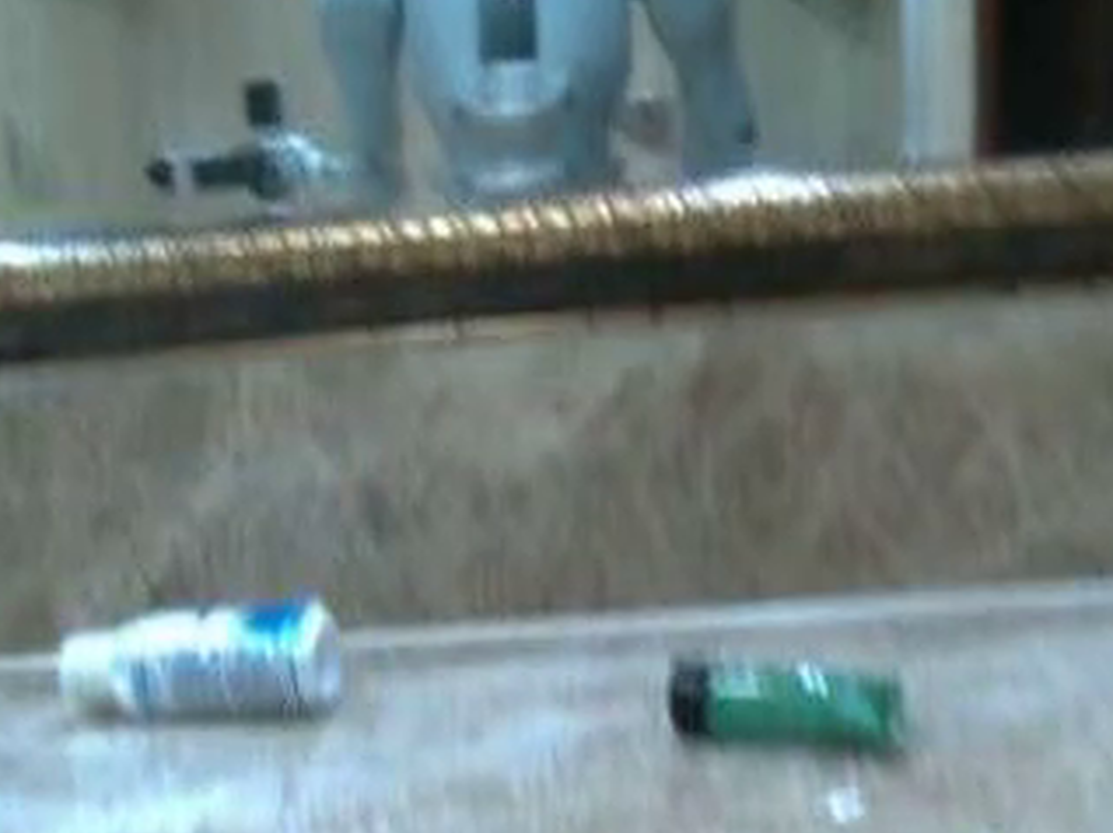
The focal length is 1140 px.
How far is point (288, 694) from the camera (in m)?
0.55
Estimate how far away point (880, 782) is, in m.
0.46
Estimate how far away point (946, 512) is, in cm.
63.8
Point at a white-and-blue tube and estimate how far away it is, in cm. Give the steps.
Position in the image: (201, 663)
Endpoints: (57, 674), (340, 656)
Apparent span = √((340 − 57)² + (674 − 656)²) = 284 px
Real span ≈ 14.7 cm
Distance from the camera = focal length × real span / apparent span = 1140 × 14.7 / 284 = 59.0 cm
